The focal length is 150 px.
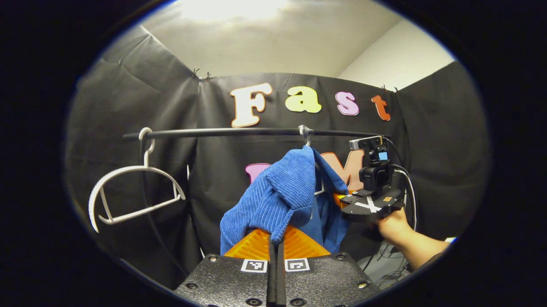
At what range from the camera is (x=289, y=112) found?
793mm

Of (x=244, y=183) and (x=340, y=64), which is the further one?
(x=340, y=64)

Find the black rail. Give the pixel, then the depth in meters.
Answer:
(240, 132), 0.284 meters

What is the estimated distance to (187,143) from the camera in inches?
25.26

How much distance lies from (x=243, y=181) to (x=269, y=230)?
613 millimetres

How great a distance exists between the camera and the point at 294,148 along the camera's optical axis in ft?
2.440

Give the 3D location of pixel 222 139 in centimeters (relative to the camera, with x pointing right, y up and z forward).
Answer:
(-27.8, 8.6, 73.5)

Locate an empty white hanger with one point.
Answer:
(133, 195)

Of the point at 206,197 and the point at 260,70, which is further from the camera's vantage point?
the point at 260,70

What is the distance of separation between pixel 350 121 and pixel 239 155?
728 millimetres

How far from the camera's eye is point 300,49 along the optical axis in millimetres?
1387

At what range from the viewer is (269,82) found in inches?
33.29

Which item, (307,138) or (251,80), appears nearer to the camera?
(307,138)

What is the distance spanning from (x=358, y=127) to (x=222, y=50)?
188.1cm

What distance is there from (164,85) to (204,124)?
36.5cm

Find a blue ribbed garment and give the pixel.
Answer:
(280, 195)

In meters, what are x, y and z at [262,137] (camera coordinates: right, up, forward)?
(-0.059, 0.095, 0.747)

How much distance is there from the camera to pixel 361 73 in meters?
1.395

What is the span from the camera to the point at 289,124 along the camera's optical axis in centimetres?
77.5

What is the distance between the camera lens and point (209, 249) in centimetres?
57.3
